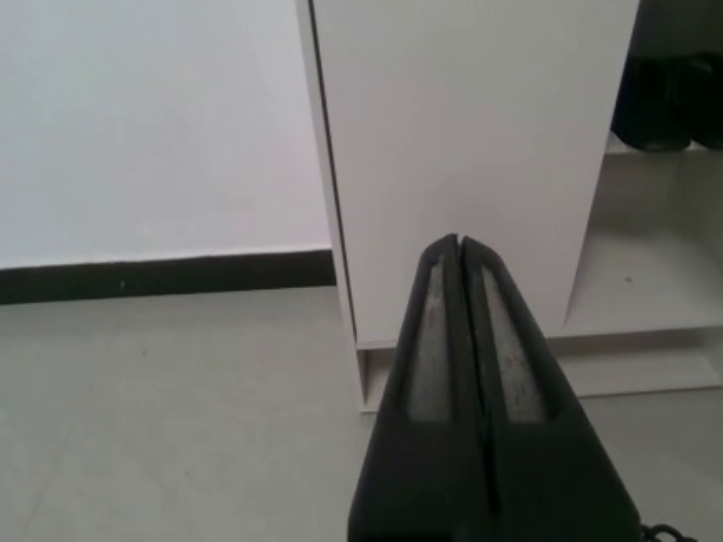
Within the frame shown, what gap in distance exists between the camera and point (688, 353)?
69.1 cm

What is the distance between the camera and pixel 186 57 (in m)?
0.652

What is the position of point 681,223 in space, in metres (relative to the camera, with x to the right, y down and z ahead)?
(0.437, -0.065, 0.709)

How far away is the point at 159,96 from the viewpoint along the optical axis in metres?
0.683

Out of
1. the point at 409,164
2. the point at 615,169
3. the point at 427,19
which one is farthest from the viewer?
the point at 615,169

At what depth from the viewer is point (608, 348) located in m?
0.710

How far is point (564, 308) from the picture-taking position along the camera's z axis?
22.34 inches

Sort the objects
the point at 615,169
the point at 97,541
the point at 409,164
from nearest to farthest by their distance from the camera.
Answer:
the point at 409,164, the point at 97,541, the point at 615,169

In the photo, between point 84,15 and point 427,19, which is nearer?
point 427,19

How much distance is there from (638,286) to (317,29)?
0.484 meters

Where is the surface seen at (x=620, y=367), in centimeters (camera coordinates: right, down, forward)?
(34.0, 12.7, 69.1)

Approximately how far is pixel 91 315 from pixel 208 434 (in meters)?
0.306

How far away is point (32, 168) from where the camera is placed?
29.51 inches

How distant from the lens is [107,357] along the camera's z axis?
2.639ft

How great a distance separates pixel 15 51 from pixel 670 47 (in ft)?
2.479

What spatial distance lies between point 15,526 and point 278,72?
58.3 cm

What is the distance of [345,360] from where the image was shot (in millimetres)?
760

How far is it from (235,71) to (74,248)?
37.4 centimetres

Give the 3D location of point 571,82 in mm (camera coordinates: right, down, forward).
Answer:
(159, -143, 404)

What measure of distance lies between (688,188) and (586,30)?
44.2cm

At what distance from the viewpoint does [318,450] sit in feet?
2.176

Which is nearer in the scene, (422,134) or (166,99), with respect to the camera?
(422,134)

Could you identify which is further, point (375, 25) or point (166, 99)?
point (166, 99)
